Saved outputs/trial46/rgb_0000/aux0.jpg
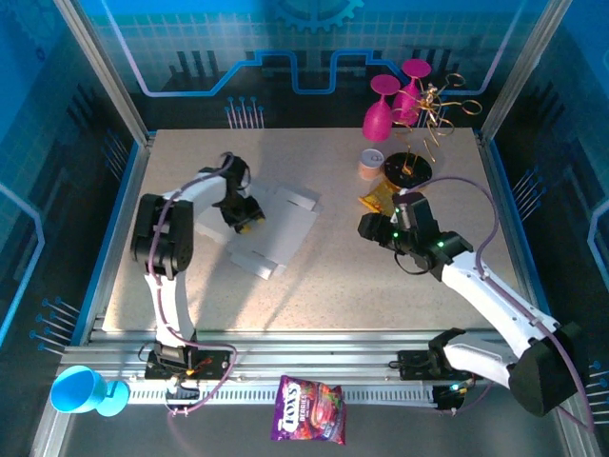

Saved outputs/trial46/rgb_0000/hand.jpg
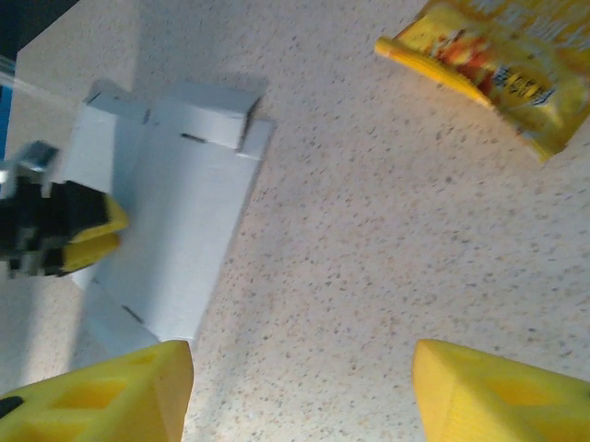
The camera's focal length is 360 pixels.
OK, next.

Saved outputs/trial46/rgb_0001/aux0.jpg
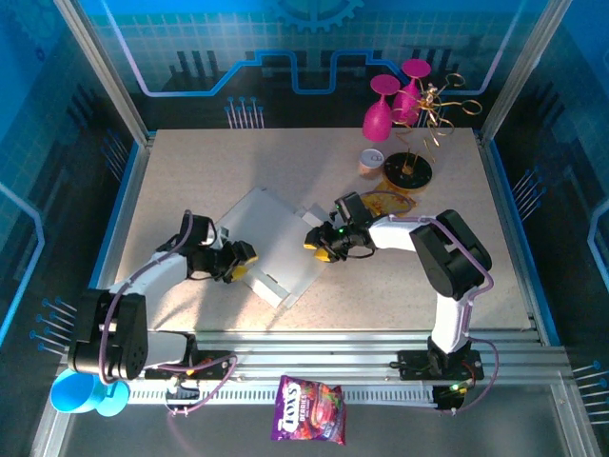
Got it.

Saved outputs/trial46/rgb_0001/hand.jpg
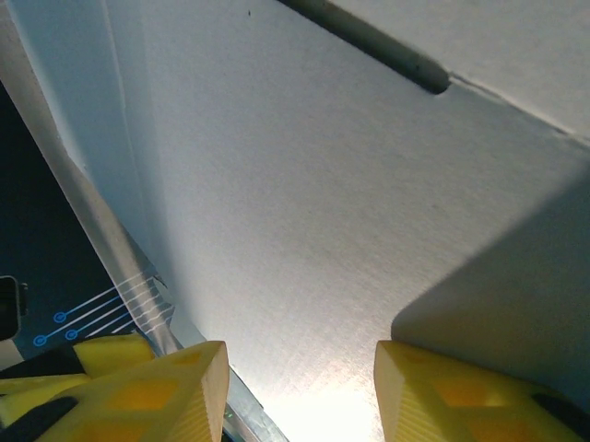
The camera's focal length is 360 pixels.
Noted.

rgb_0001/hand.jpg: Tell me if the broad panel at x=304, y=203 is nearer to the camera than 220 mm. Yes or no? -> Yes.
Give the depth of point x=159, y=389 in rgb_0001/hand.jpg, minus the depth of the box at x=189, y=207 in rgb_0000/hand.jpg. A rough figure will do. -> -289 mm.
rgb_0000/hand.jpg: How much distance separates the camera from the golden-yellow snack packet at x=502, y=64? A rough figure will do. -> Approximately 195 mm.
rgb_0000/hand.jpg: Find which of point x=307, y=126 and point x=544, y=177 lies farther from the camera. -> Point x=307, y=126.
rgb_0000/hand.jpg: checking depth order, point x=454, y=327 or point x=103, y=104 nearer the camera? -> Point x=454, y=327.
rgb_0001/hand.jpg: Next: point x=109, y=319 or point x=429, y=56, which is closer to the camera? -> Point x=429, y=56.
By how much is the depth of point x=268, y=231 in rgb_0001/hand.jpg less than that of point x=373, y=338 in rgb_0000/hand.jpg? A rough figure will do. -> 134 mm.
